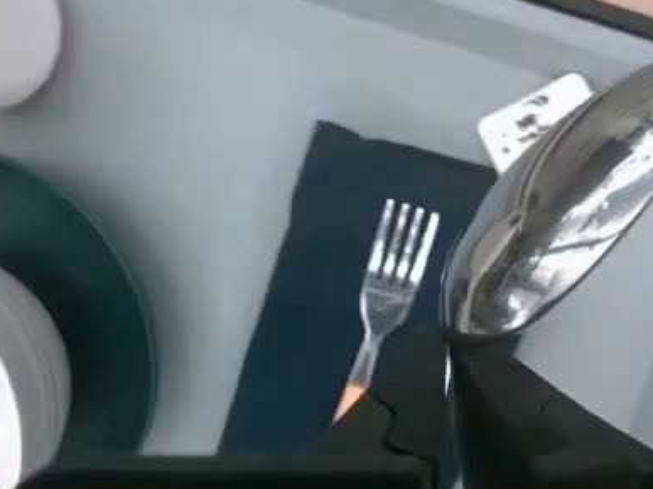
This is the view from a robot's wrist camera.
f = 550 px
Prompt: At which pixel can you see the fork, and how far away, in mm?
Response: (390, 272), 261 mm

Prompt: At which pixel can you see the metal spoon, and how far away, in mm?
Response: (589, 196), 93 mm

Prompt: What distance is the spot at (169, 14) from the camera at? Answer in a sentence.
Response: The spot at (169, 14) is at a depth of 268 mm.

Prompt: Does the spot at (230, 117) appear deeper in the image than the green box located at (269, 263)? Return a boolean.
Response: I'd need a view that shows the green box, and this one doesn't.

